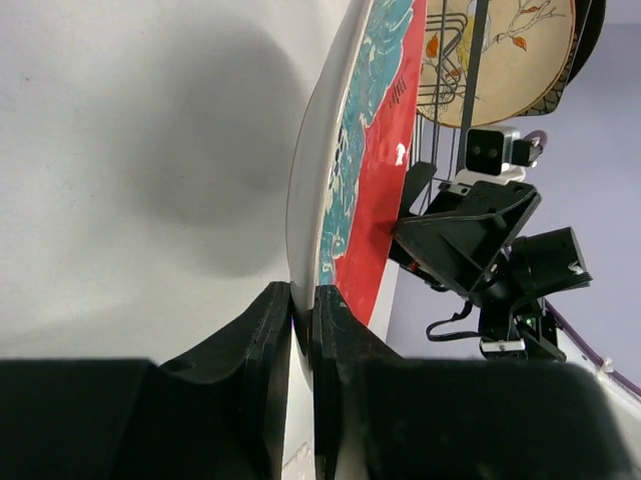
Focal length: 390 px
Could you figure out which of point (244, 81) and point (276, 398) is farther away? Point (244, 81).
Is point (529, 105) nearer the camera than point (536, 292), or is it the reverse? Point (536, 292).
How far back from the lens is point (186, 137)? 7.4in.
Which one is more in the foreground, point (487, 41) or point (33, 180)? Point (33, 180).
Point (487, 41) from point (244, 81), distance? 14.5in.
